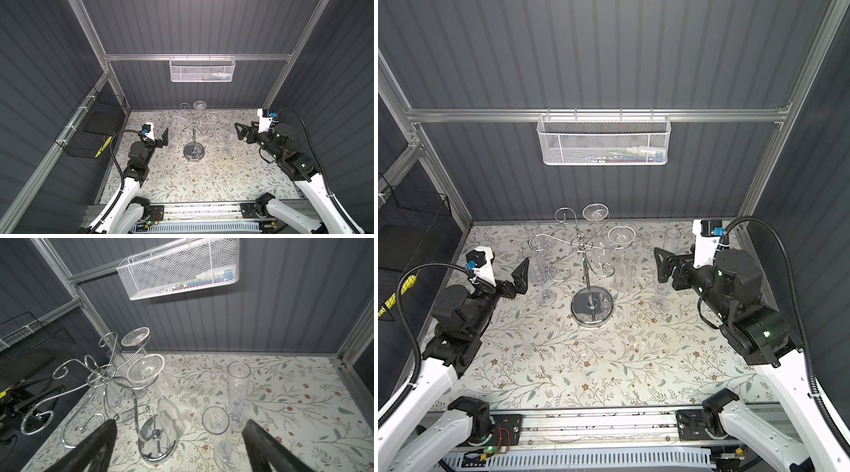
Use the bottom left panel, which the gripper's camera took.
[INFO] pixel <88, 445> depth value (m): 0.067
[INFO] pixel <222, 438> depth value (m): 0.223
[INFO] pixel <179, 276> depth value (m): 0.419
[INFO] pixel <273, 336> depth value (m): 0.563
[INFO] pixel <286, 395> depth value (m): 0.449
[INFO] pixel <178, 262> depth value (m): 0.395
